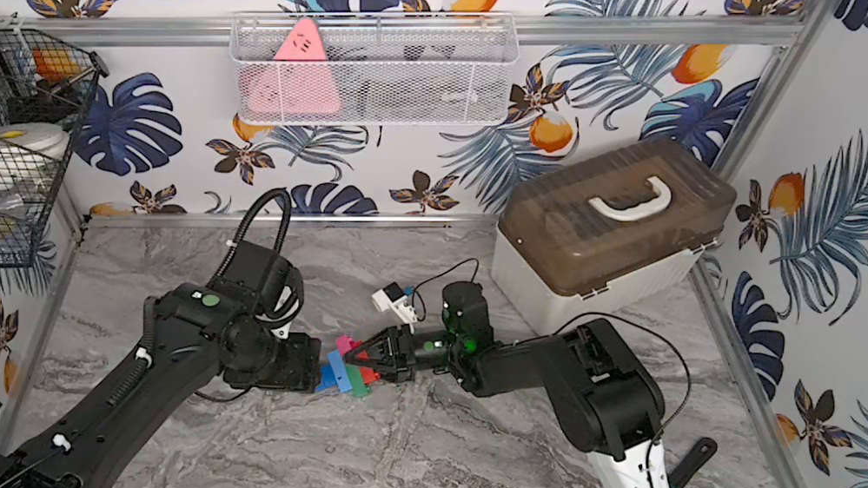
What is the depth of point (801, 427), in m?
0.981
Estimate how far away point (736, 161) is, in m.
1.120
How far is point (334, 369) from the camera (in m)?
0.971
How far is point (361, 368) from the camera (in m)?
0.968
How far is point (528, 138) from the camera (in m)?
1.135
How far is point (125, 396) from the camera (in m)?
0.507
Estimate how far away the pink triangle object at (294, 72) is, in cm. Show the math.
Real span ≈ 11.5 cm
Edge pixels: (294, 29), (294, 114)
Apparent span = 114 - 29 = 85 px
Focal length ≈ 650 px
Distance = focal length × real span / apparent span = 650 × 11.5 / 85 = 87.9 cm
